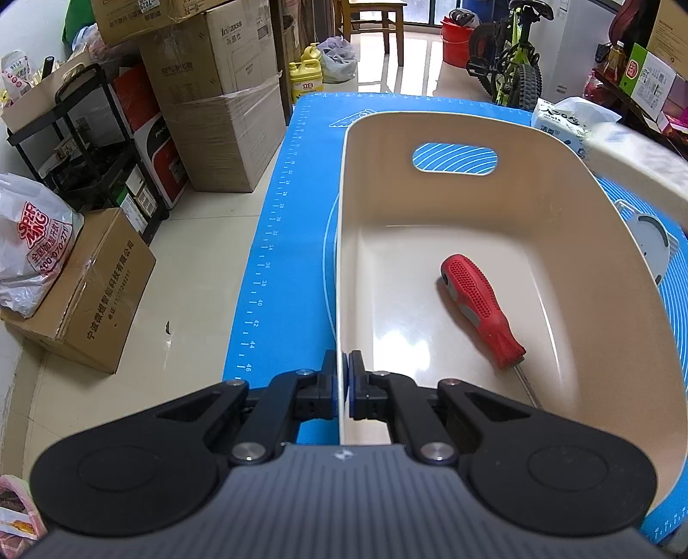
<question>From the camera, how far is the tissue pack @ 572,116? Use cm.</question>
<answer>Maybe 35.8 cm.</answer>
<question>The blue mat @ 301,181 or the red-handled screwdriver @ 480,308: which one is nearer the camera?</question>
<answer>That's the red-handled screwdriver.</answer>
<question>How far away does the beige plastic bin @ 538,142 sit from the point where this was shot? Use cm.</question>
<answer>It's about 22.8 cm away.</answer>
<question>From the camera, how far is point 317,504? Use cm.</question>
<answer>Approximately 4.3 cm.</answer>
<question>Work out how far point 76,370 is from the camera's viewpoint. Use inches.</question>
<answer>Looks like 26.3 in.</answer>
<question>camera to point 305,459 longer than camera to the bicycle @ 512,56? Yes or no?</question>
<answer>no</answer>
